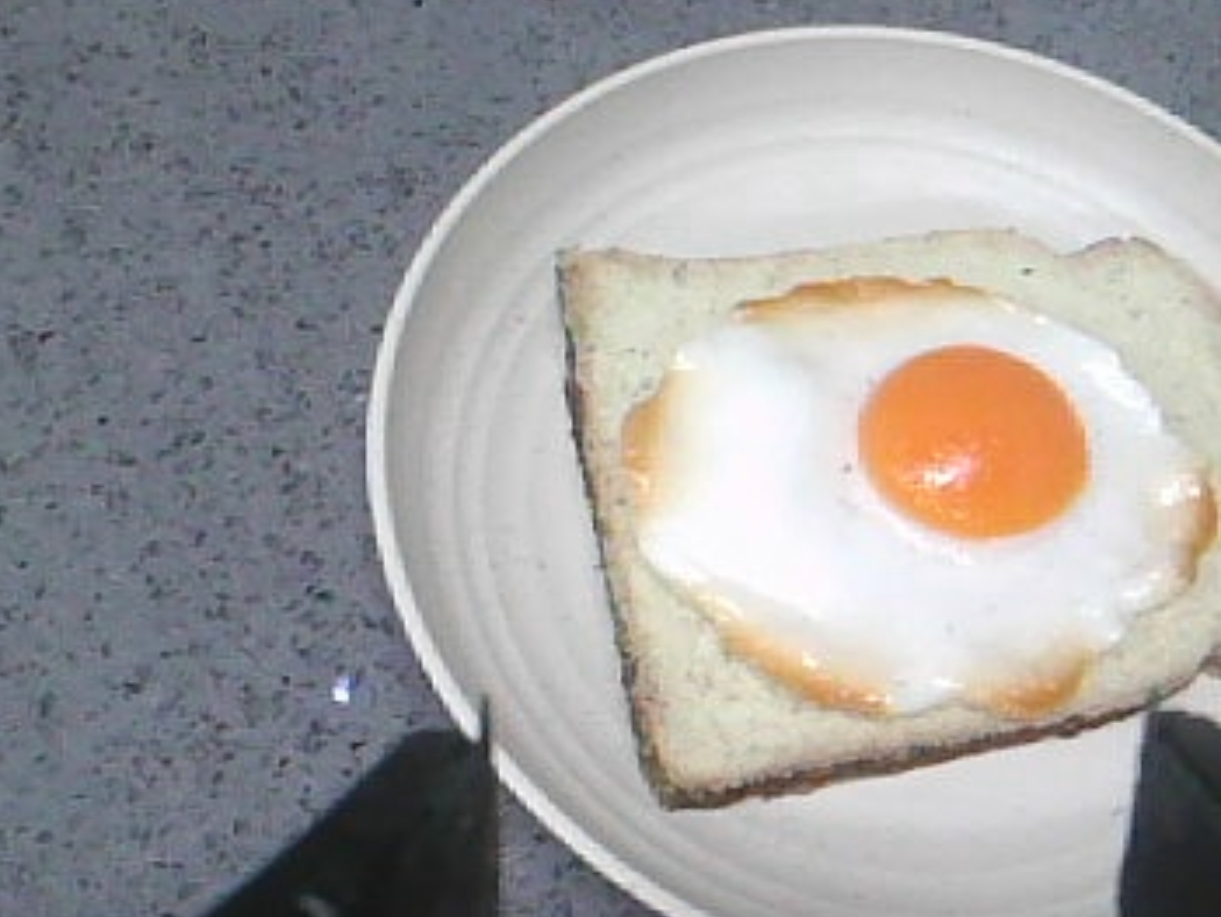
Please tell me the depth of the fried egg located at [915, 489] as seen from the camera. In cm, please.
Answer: 29.9 cm
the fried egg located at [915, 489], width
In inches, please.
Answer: 3.5 in
